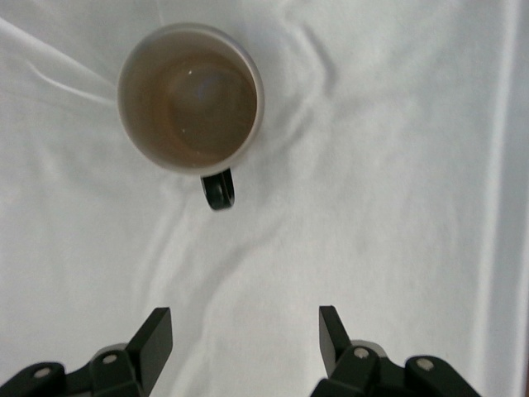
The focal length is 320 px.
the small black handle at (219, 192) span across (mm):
24
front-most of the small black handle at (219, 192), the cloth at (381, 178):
small black handle
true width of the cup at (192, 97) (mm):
104
